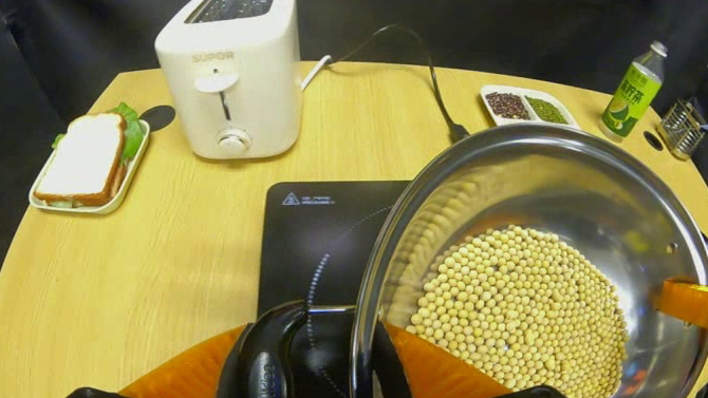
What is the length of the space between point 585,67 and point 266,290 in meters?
0.811

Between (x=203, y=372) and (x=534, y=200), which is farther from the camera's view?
(x=534, y=200)

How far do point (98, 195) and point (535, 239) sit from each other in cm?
36.4

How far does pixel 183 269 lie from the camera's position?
0.822ft

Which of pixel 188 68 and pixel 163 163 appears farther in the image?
pixel 163 163

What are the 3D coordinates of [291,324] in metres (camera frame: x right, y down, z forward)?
(-0.026, 0.062, 0.136)

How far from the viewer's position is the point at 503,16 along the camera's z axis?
48.2 cm

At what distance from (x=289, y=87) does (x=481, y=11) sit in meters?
0.427

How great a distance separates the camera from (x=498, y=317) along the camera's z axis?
6.92 inches

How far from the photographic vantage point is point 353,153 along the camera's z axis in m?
0.361

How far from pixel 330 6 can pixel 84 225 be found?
480mm

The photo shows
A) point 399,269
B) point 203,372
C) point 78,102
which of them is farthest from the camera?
point 78,102

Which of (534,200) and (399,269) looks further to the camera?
(534,200)

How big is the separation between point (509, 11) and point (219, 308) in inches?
25.91

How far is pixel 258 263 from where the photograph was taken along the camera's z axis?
26.5 centimetres

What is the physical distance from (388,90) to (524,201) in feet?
0.977

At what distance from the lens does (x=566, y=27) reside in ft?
1.637

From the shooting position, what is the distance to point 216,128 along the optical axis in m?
0.282

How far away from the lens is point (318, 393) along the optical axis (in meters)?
0.157

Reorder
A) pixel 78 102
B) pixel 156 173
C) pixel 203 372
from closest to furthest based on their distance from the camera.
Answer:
pixel 203 372 → pixel 156 173 → pixel 78 102

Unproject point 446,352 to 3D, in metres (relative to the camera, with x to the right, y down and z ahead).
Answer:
(0.035, 0.064, 0.109)

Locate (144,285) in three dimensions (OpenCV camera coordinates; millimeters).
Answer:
(-173, 85, 235)

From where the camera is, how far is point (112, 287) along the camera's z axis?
0.746 feet
